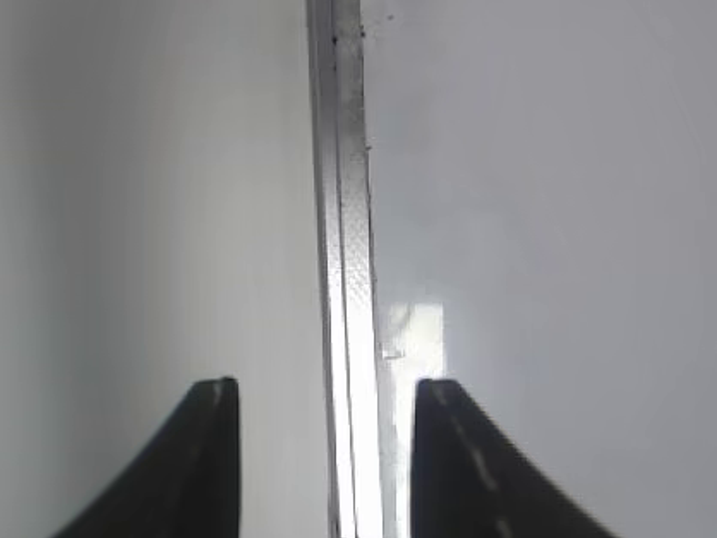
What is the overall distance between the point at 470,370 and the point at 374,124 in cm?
10.1

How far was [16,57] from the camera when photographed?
0.30 metres

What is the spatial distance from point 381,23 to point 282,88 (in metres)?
0.04

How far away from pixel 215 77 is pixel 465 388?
0.15 metres

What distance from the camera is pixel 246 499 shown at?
332 millimetres

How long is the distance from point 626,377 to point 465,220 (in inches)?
3.40

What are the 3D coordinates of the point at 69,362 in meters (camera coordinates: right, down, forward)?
(-0.110, 0.036, 0.318)

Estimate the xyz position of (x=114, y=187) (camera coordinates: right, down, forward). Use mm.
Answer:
(-92, -31, 311)

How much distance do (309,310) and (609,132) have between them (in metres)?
0.13

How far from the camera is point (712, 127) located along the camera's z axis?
32.3 centimetres

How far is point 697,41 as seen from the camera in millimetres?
318

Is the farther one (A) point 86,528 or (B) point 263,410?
(B) point 263,410

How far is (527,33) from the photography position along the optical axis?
31.2 cm

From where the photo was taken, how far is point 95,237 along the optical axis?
12.31 inches

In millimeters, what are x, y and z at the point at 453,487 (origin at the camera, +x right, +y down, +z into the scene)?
(10, 24, 96)

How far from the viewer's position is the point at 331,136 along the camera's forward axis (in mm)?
312

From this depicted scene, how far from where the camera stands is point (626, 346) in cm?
33.2

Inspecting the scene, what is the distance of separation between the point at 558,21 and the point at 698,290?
0.374ft

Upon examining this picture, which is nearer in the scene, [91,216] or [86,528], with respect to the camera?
[86,528]

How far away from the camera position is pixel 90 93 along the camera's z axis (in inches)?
12.02

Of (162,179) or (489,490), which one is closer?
(489,490)
